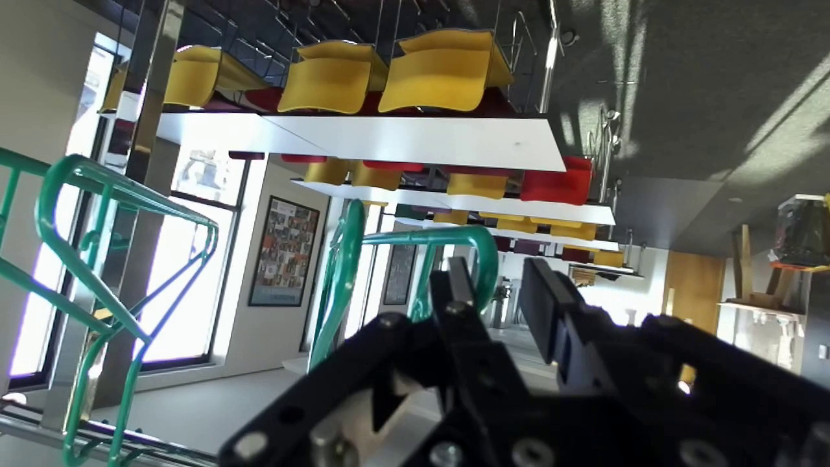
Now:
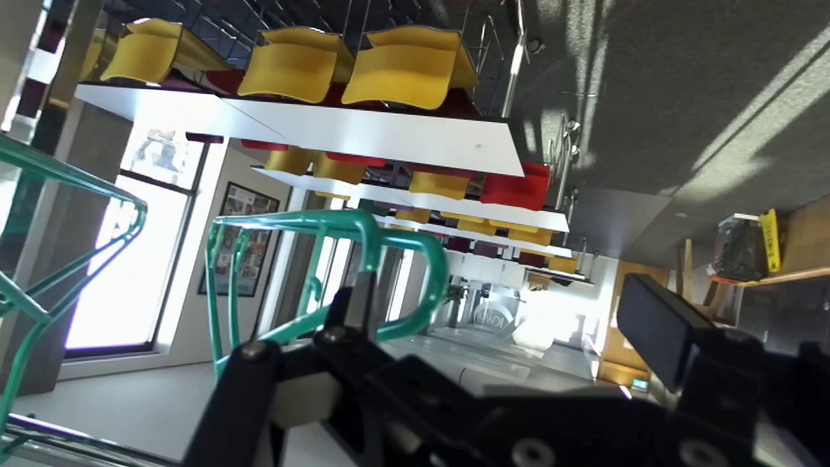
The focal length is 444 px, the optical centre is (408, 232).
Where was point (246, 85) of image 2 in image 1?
[285, 101]
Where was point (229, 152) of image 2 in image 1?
[269, 167]
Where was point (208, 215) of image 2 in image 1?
[253, 229]
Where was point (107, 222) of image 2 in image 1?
[165, 241]
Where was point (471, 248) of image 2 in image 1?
[511, 246]
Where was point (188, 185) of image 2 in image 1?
[232, 202]
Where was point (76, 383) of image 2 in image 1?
[142, 395]
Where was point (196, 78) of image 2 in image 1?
[236, 98]
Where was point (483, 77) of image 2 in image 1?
[517, 74]
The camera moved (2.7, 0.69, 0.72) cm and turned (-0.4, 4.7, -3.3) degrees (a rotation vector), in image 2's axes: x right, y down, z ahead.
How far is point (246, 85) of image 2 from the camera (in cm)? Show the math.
Match in image 1: (285, 101)
Lens distortion: small
With the camera's turn undone = (285, 101) rotated by (0.4, -4.7, 3.3) degrees = (253, 86)
Disparity in x = 253 - 246 = 7 px, too small to triangulate
Estimated depth ≈ 207.5 cm
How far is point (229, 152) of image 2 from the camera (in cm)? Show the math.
Match in image 1: (269, 167)
Lens distortion: small
With the camera's turn undone = (269, 167) rotated by (0.4, -4.7, 3.3) degrees = (232, 153)
Disparity in x = 232 - 229 = 3 px, too small to triangulate
Estimated depth ≈ 492.0 cm
